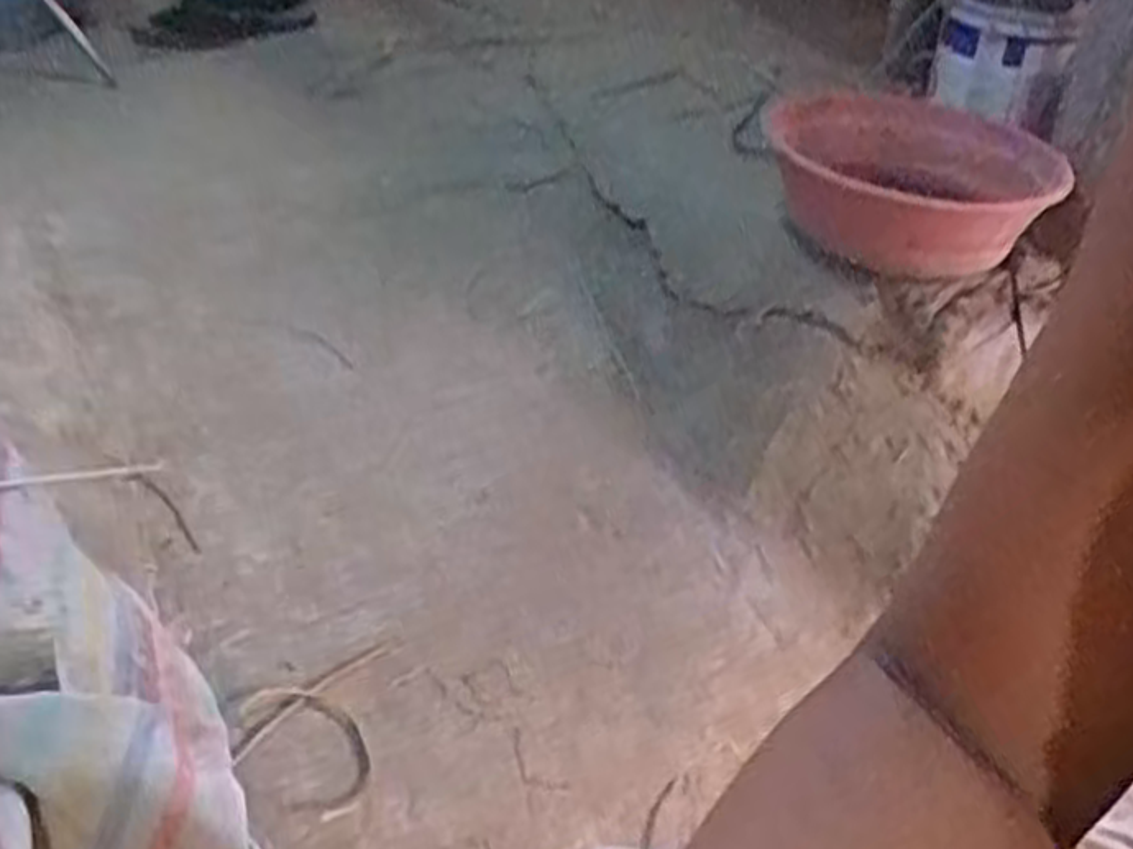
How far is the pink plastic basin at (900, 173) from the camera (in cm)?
136.9
